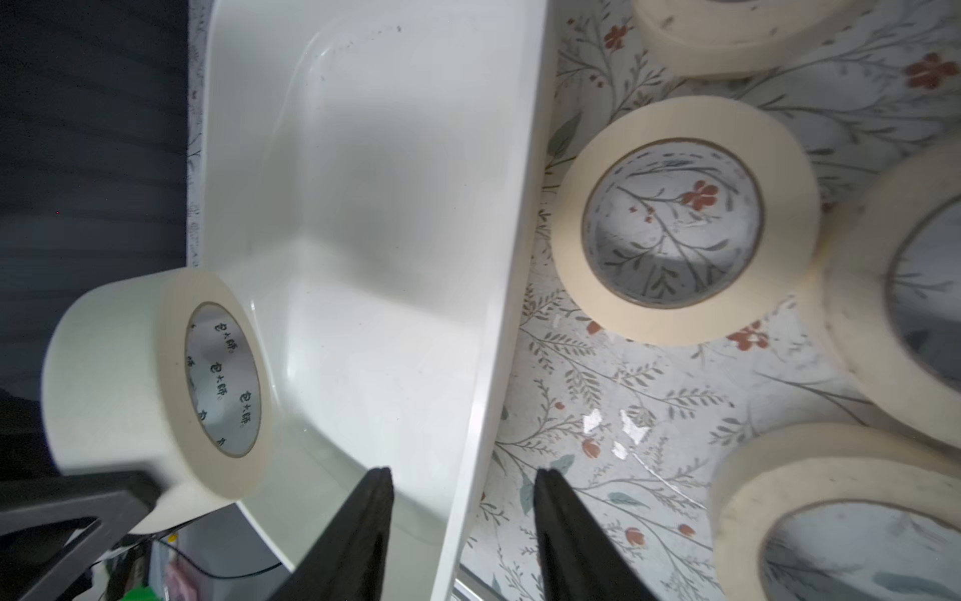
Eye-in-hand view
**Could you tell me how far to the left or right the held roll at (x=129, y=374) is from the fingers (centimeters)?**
Left 13 cm

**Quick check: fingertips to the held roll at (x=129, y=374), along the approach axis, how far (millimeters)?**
41 mm

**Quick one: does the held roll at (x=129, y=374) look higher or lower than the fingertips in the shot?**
Higher

